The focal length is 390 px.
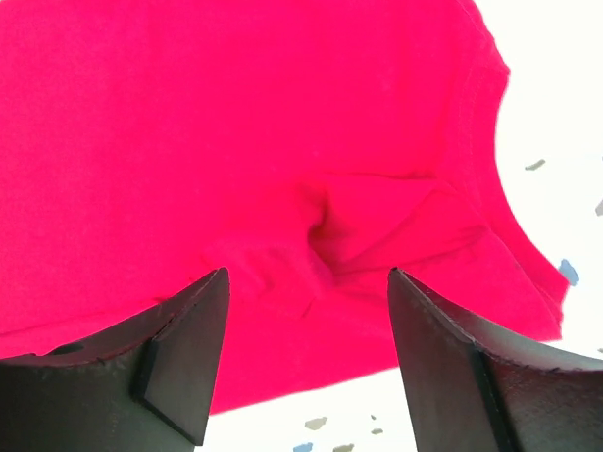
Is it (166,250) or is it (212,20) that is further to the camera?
(166,250)

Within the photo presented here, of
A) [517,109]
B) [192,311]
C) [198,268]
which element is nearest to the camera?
[192,311]

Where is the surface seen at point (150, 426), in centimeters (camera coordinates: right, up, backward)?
(-3.1, -4.1, -7.8)

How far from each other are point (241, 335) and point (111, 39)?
234 mm

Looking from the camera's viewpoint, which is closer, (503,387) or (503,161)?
(503,387)

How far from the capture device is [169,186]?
28.5cm

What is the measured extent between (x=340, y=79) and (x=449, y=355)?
0.706 ft

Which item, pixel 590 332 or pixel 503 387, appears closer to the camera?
pixel 503 387

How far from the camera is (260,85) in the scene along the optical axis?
265mm

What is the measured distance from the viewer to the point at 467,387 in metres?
0.073

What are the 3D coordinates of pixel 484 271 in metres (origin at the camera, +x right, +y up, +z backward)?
(0.124, -0.031, -0.257)

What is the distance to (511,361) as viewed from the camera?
0.062 metres

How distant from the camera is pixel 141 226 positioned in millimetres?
293

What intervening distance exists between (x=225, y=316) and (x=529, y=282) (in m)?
0.207

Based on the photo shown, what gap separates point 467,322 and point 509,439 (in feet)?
0.104

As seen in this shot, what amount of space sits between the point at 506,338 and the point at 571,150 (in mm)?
224

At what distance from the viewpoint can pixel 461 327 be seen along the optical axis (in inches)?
3.43

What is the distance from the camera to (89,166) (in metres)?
0.292

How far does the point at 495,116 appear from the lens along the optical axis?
246mm

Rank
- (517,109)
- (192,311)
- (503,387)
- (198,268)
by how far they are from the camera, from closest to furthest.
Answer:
1. (503,387)
2. (192,311)
3. (517,109)
4. (198,268)

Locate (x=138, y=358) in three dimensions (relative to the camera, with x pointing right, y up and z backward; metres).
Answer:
(-0.031, -0.025, -0.073)

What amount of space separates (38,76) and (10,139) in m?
0.054

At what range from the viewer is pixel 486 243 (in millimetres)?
253
